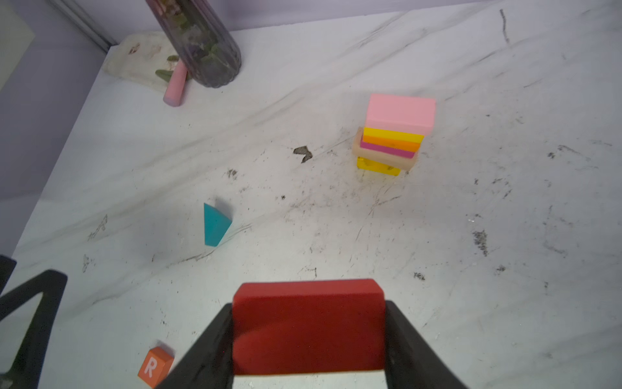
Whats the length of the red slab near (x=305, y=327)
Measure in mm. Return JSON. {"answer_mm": 58}
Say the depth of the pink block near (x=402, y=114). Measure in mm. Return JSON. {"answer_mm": 204}
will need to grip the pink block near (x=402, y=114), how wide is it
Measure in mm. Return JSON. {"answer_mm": 32}
